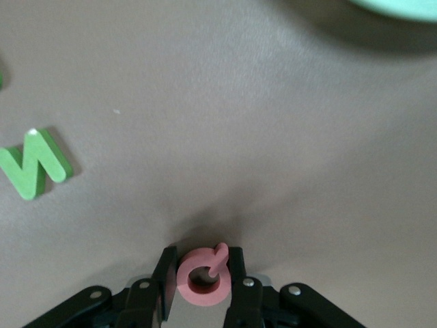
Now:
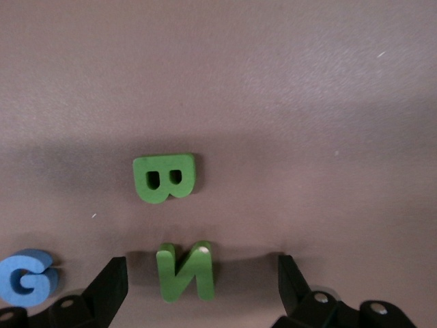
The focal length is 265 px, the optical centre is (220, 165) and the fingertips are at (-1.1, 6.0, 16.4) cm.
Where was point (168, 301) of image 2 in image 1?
[27, 196]
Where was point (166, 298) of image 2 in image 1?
[24, 194]
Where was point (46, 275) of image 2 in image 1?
out of view
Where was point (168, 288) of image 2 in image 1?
[22, 184]
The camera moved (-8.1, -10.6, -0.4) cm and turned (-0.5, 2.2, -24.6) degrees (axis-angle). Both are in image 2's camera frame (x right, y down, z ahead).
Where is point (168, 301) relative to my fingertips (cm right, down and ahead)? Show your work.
Same point in image 1: (27, 196)
Lens distortion: small
With the camera's turn undone = (27, 196) rotated by (0.5, -2.2, 24.6) degrees = (16, 107)
Disparity in y = 107 - 301 = -194 px
Pixels from centre = 107 - 165 = -58 px
Depth = (focal length * move down - pixels from centre * move ahead) / disparity = (265 * (-10.6) - (-58) * (-0.4)) / (-194) = (-2809 - 23.2) / (-194) = -2832.2 / (-194) = 14.6 cm
Right of the camera = (x - centre x) * depth / focal length = (168 - 220) * 14.6 / 265 = -2.9 cm
Down from the camera = (y - centre y) * depth / focal length = (301 - 165) * 14.6 / 265 = 7.5 cm
Offset = (right, down, depth) - fingertips = (-2.9, 7.5, 14.6) - (-1.1, 6.0, 16.4) = (-1.8, 1.5, -1.8) cm
Between the fingers? maybe
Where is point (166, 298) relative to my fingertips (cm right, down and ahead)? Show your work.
Same point in image 1: (24, 194)
Lens distortion: small
With the camera's turn undone = (24, 194) rotated by (0.5, -2.2, 24.6) degrees = (14, 104)
Disparity in y = 104 - 298 = -194 px
Pixels from centre = 104 - 165 = -61 px
Depth = (focal length * move down - pixels from centre * move ahead) / disparity = (265 * (-10.6) - (-61) * (-0.4)) / (-194) = (-2809 - 24.4) / (-194) = -2833.4 / (-194) = 14.6 cm
Right of the camera = (x - centre x) * depth / focal length = (166 - 220) * 14.6 / 265 = -3.0 cm
Down from the camera = (y - centre y) * depth / focal length = (298 - 165) * 14.6 / 265 = 7.3 cm
Offset = (right, down, depth) - fingertips = (-3.0, 7.3, 14.6) - (-1.1, 6.0, 16.4) = (-1.9, 1.3, -1.8) cm
Between the fingers? maybe
